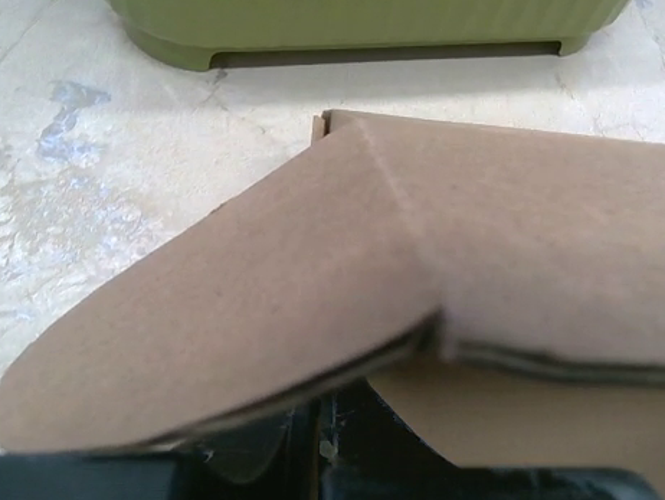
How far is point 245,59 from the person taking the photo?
34.5cm

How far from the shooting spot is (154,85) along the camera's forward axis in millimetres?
327

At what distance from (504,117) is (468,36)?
0.055 metres

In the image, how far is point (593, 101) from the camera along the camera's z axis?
36.4cm

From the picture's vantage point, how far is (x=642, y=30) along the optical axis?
41.0cm

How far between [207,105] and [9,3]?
0.144 meters

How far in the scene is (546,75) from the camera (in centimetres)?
37.1

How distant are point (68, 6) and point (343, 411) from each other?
0.355 meters

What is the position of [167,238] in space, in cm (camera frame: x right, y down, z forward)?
(-8.1, -0.6, 27.8)

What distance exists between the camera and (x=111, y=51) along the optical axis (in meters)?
0.337

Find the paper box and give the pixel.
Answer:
(579,250)

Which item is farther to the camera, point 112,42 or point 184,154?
point 112,42

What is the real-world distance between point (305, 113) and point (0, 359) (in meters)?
0.198

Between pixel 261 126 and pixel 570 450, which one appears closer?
pixel 570 450

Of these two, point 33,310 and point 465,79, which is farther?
point 465,79

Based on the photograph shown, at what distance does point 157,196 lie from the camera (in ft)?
0.950

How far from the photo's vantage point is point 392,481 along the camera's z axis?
0.107 feet

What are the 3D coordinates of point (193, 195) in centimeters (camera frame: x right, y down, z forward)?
(-7.1, -2.8, 29.2)
